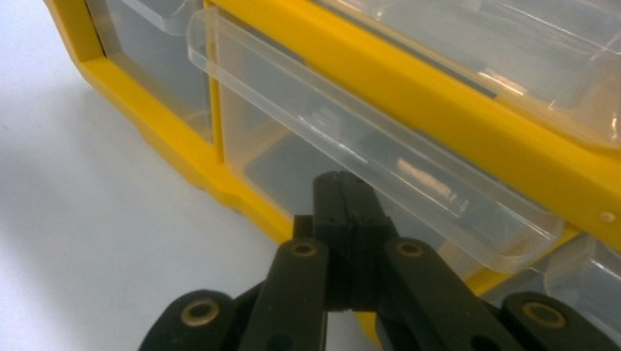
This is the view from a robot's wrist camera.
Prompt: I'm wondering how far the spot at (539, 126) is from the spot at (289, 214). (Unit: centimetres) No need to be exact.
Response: 11 centimetres

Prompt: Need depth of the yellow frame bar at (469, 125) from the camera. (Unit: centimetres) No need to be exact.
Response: 7 centimetres

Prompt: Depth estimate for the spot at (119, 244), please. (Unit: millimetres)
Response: 156 millimetres

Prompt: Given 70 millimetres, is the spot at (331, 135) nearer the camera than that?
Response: no

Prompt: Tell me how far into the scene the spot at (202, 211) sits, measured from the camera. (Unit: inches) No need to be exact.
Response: 7 inches

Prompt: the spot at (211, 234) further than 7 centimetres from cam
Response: yes

